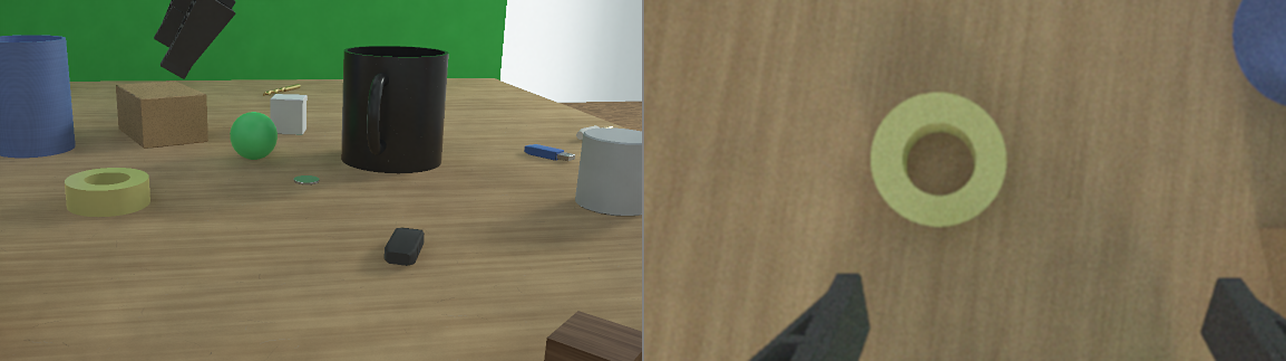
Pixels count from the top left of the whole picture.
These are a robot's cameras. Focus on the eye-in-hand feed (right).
For the fingers to line up with the roll of tape, the hand should shift 4.3 centimeters left.
The roll of tape has a depth from the camera of 19.3 centimeters.
